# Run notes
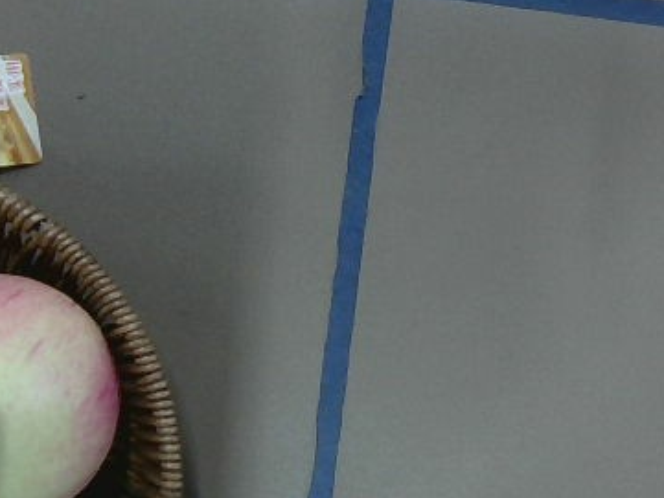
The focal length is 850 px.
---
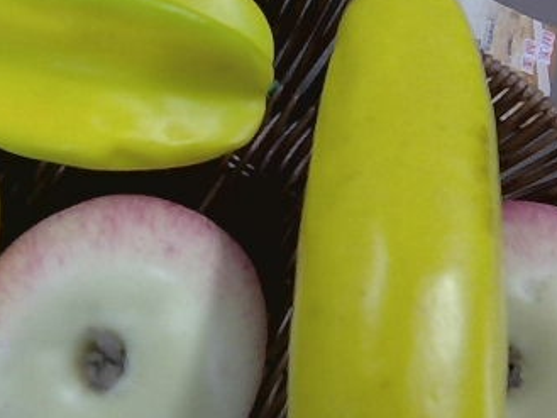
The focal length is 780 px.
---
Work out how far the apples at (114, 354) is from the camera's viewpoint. about 19.0cm
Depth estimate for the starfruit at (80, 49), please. about 20.4cm
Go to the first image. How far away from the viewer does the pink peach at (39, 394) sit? about 27.3cm
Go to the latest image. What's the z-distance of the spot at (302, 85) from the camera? about 26.6cm
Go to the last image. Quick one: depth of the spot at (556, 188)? about 25.7cm
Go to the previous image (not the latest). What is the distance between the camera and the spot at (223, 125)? about 33.9cm
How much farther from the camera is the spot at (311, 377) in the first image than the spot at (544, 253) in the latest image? 13.1cm
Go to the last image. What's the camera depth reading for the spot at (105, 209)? about 20.4cm
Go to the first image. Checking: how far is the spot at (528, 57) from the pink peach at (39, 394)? about 21.5cm
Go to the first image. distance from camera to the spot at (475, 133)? about 33.3cm
